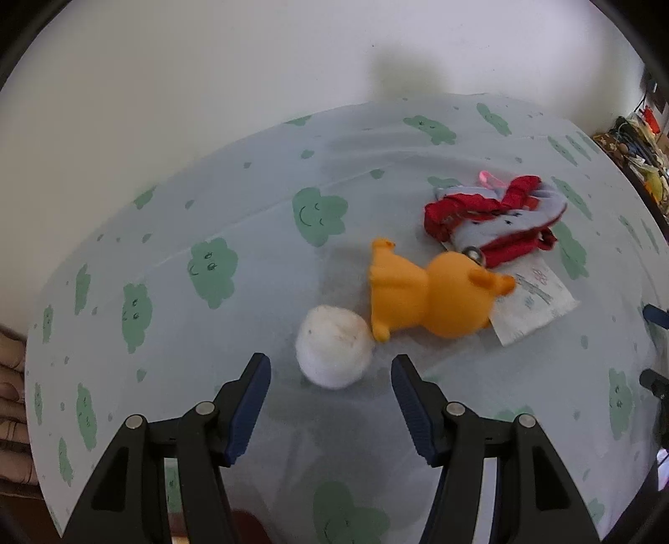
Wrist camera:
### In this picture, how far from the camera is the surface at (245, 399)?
approx. 3.2 in

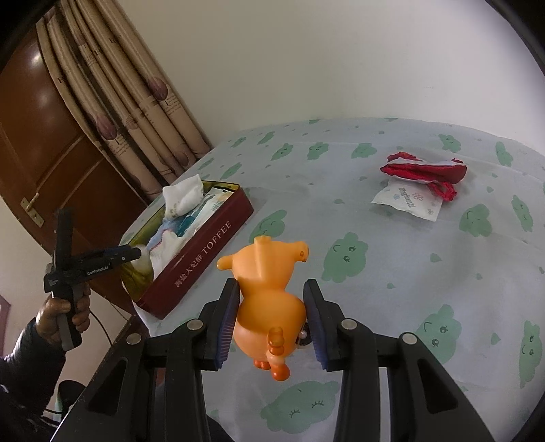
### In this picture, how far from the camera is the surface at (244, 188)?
approx. 15.9 in

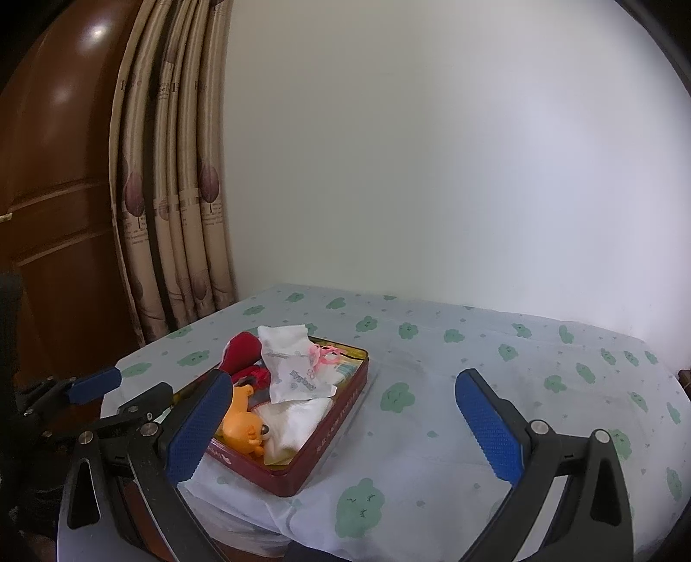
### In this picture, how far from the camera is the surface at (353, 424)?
approx. 11.9 in

